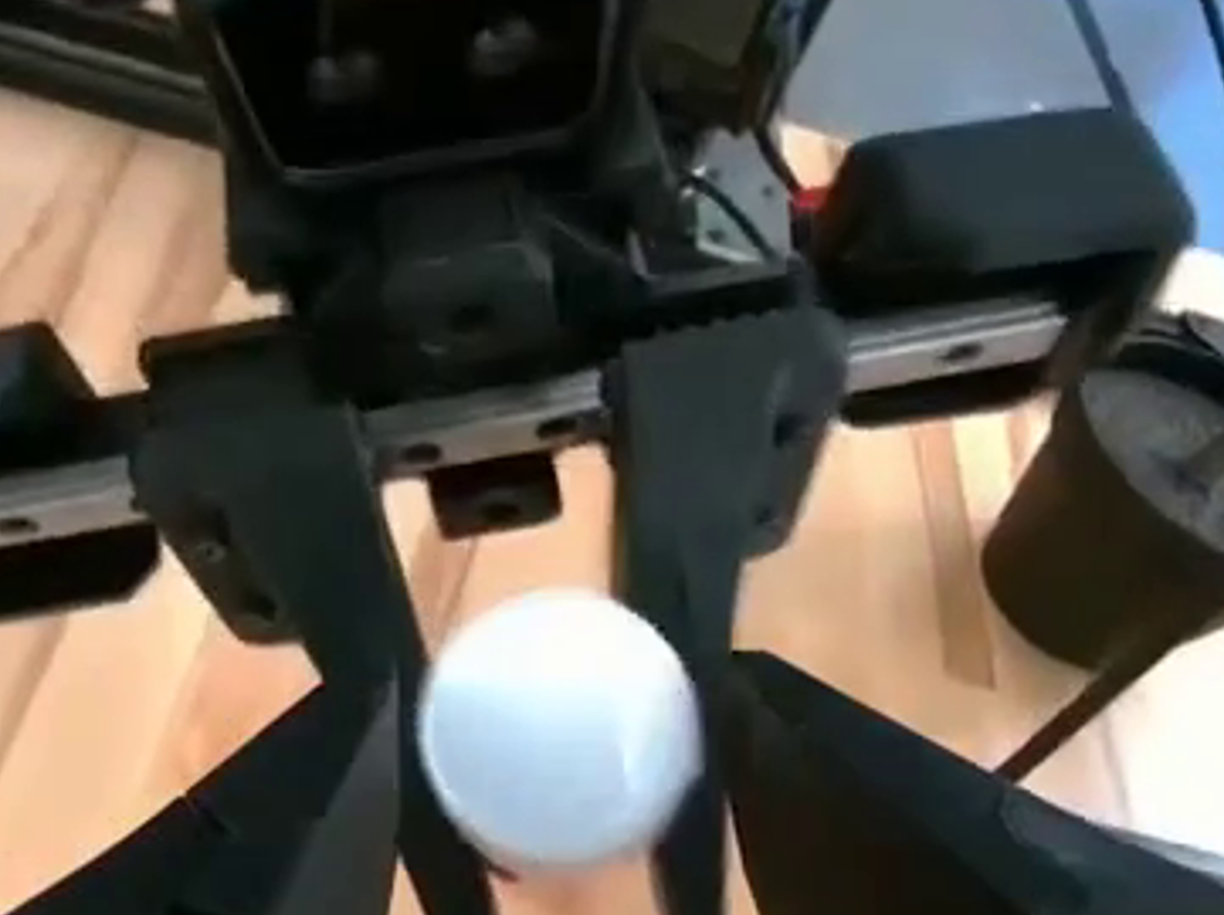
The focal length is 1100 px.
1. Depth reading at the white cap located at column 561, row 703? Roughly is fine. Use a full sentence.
In camera coordinates, the white cap located at column 561, row 703 has a depth of 11 centimeters.
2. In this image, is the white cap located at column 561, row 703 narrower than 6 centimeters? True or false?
True
